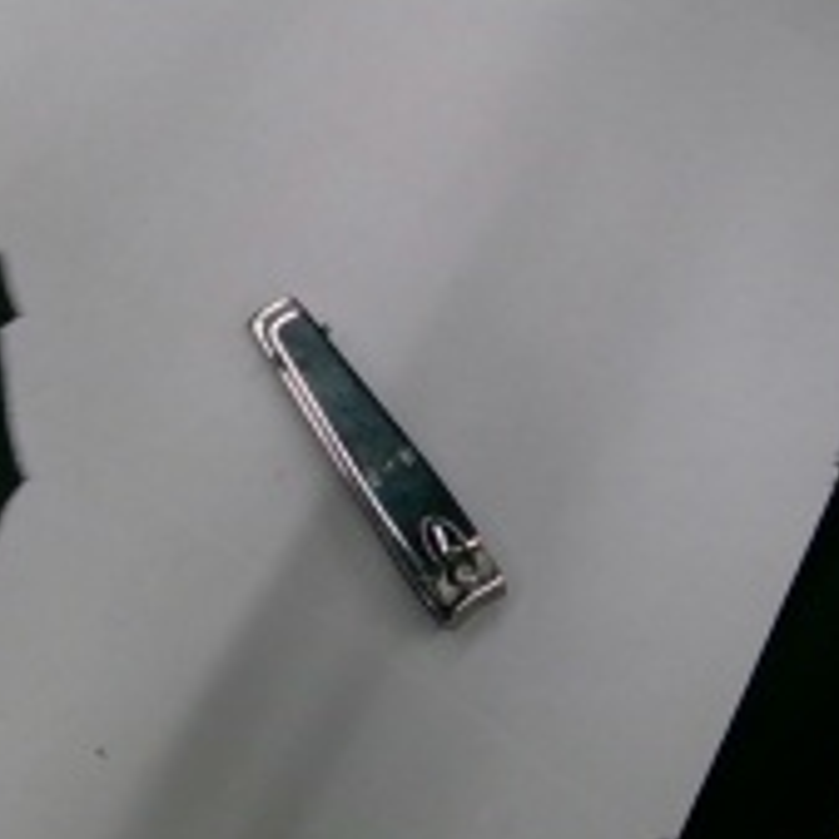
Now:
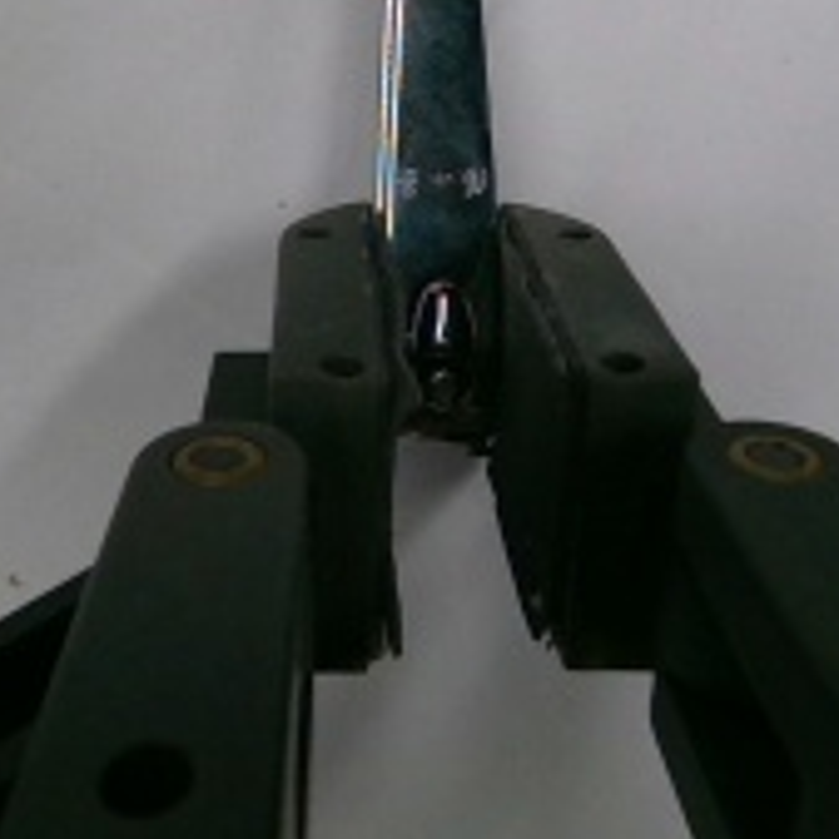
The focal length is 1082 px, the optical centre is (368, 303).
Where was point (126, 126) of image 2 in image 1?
[177, 429]
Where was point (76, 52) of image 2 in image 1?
[144, 383]
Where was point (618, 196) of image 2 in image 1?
[504, 457]
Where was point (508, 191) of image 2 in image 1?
[431, 458]
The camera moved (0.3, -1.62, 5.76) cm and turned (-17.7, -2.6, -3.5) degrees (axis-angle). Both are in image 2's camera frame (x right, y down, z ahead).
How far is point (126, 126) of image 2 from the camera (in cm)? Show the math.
Match in image 1: (177, 429)
Lens distortion: small
Corrected for the turn = (177, 429) rotated by (17.7, 2.6, 3.5) degrees = (228, 81)
Disparity in x = 228 - 126 = 102 px
Pixels from centre = 228 - 368 = -140 px
Depth = (focal length × move right - pixels from centre × move ahead) / disparity = (1082 × 0.3 - (-140) × 5.76) / 102 = (324.6 - (-806.4)) / 102 = 1131 / 102 = 11.1 cm
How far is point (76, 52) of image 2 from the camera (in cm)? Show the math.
Match in image 1: (144, 383)
Lens distortion: small
Corrected for the turn = (144, 383) rotated by (17.7, 2.6, 3.5) degrees = (196, 32)
Disparity in x = 196 - 76 = 120 px
Pixels from centre = 196 - 368 = -172 px
Depth = (focal length × move right - pixels from centre × move ahead) / disparity = (1082 × 0.3 - (-172) × 5.76) / 120 = (324.6 - (-990.72)) / 120 = 1315.32 / 120 = 11.0 cm
